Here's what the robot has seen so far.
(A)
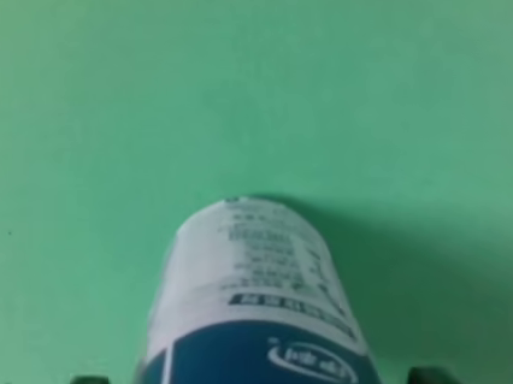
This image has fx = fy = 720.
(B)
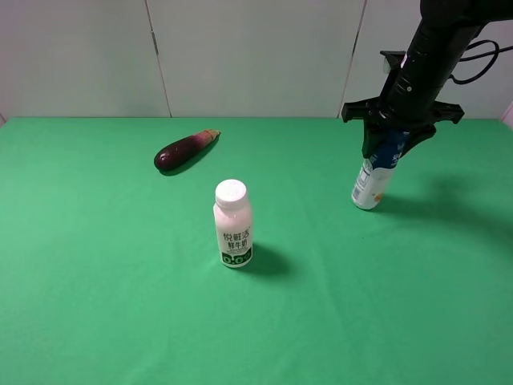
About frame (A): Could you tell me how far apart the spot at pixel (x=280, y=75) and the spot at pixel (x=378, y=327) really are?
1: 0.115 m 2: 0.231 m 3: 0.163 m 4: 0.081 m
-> 4
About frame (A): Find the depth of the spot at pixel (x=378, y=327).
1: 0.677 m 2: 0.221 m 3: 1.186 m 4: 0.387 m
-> 2
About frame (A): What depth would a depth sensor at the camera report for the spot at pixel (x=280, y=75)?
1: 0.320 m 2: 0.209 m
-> 2
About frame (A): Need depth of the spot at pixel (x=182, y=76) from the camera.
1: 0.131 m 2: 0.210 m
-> 2
